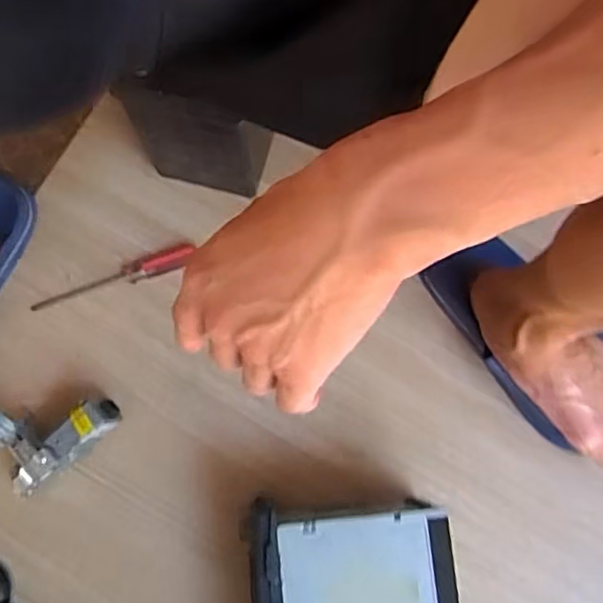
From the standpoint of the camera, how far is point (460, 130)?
221 millimetres

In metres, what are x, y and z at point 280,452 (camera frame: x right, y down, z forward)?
(-0.023, 0.168, 0.683)

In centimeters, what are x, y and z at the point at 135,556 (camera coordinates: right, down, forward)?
(-17.7, 27.2, 64.3)

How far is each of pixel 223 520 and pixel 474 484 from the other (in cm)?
27.0

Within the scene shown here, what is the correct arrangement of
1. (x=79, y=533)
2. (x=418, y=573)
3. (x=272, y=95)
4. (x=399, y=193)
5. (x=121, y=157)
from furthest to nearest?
(x=121, y=157) > (x=79, y=533) > (x=418, y=573) > (x=272, y=95) > (x=399, y=193)

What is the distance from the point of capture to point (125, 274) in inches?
27.87

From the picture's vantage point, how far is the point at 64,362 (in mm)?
690

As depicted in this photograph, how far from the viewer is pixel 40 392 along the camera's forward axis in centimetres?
67.9

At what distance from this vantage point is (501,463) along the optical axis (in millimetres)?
658

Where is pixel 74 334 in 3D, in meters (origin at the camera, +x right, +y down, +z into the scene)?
(-0.259, 0.038, 0.699)

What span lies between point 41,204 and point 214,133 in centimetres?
25.5

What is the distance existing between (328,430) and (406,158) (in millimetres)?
506

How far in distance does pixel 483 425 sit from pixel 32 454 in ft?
1.525

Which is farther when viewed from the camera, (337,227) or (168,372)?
(168,372)

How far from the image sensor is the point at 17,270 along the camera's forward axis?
705 mm

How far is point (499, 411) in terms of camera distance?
2.198 feet

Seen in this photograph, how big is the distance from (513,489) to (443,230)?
1.685ft

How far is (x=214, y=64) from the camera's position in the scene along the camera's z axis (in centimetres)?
43.7

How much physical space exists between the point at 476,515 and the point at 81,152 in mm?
601

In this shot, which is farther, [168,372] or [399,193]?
[168,372]

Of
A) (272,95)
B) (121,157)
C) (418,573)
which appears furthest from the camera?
(121,157)

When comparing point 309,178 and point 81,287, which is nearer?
point 309,178

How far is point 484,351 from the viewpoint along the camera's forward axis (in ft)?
2.149
